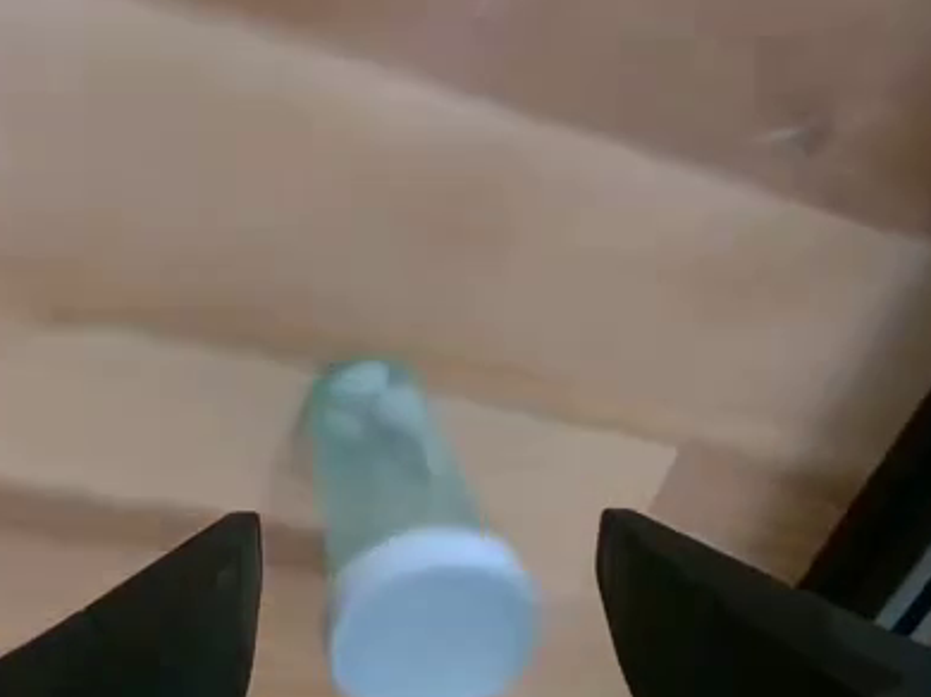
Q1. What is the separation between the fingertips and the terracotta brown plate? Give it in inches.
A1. Not in view

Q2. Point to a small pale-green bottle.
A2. [395, 540]

